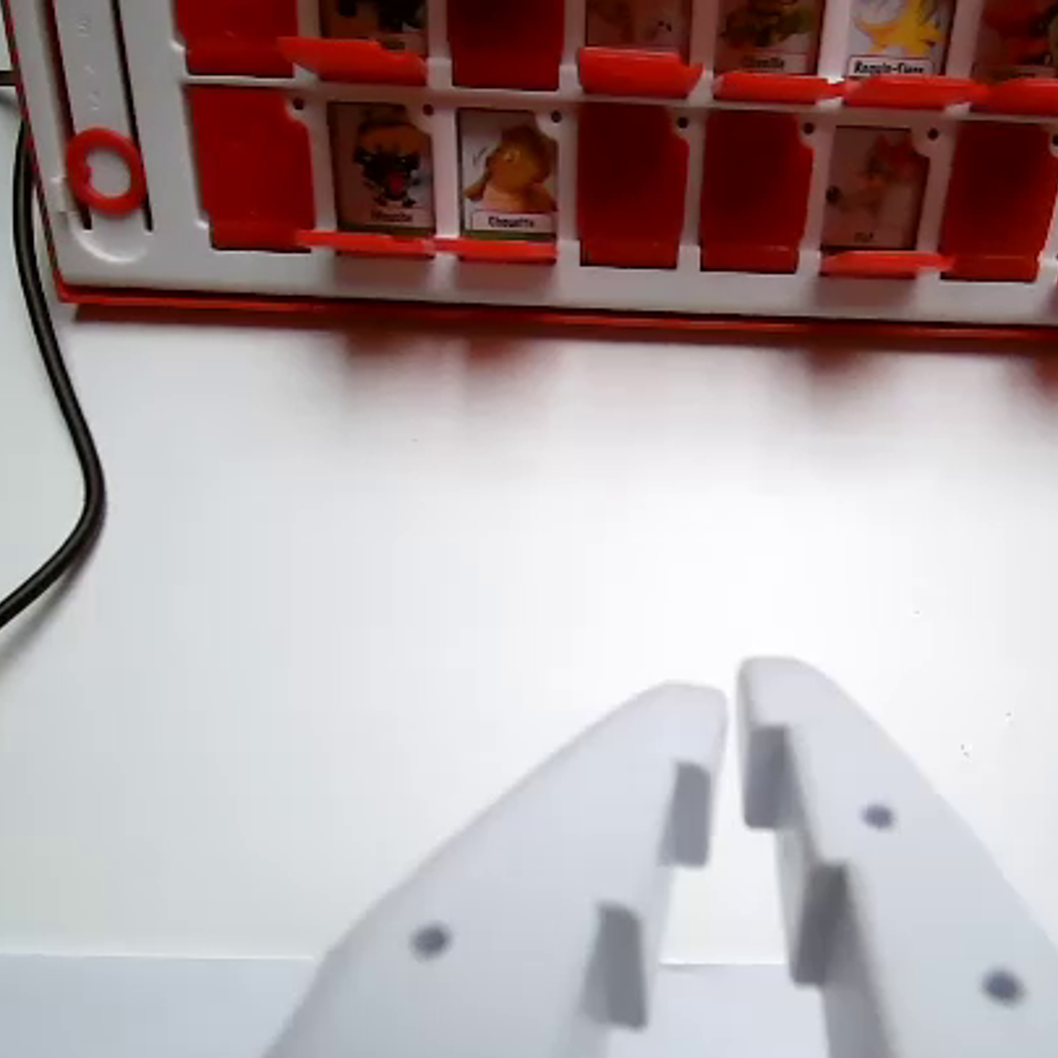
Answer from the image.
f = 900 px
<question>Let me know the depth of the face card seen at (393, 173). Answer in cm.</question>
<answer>23.3 cm</answer>
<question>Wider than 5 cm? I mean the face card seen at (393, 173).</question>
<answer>No</answer>
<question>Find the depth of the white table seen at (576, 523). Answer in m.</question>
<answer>0.230 m</answer>
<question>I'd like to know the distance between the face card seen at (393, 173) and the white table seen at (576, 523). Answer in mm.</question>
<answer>102 mm</answer>
